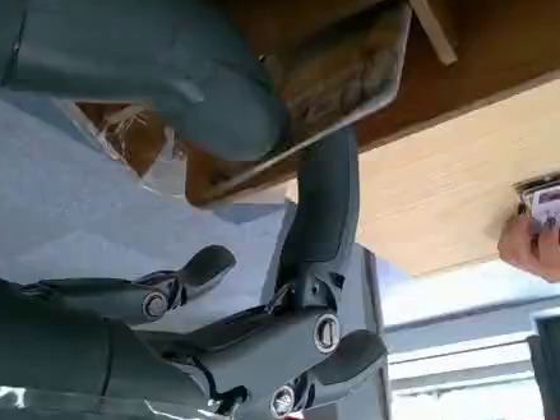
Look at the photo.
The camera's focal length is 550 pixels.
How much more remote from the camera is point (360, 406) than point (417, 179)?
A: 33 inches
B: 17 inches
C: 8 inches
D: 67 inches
A
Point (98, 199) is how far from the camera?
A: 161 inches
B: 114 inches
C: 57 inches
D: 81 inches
D
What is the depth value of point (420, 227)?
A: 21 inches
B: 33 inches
A
